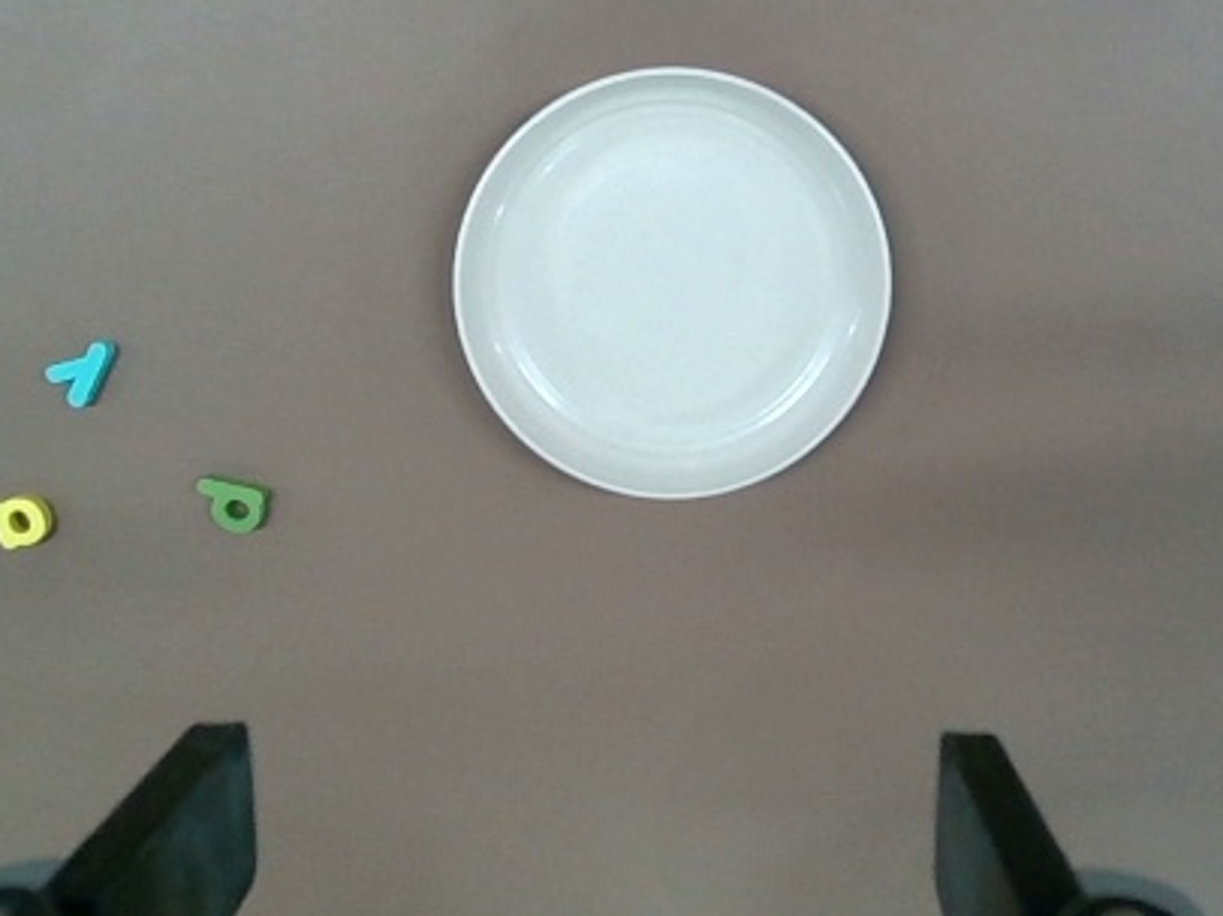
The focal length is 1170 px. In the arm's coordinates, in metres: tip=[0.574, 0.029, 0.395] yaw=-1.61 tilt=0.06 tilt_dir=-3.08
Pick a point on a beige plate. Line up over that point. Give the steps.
Beige plate: at (670, 284)
Spot straight below the gripper: (646, 316)
Offset right in the image ≈ 0.011 m
Offset up in the image ≈ 0.015 m
Image right, in the arm's axes = (cos(yaw), sin(yaw)) = (cos(-1.61), sin(-1.61)) = (-0.039, -0.999)
Image up, in the arm's axes = (-sin(yaw), cos(yaw)) = (0.999, -0.039)
Move = offset right × image right + offset up × image up = 0.011 × (-0.039, -0.999) + 0.015 × (0.999, -0.039) = (0.015, -0.012) m
Target = tip + move = (0.574, 0.029) + (0.015, -0.012) = (0.589, 0.017) m
Distance to move = √(0.015² + (-0.012)²) = 0.019 m
Lined up before moving (within 0.02 m)? 0.019 < 0.02, so yes
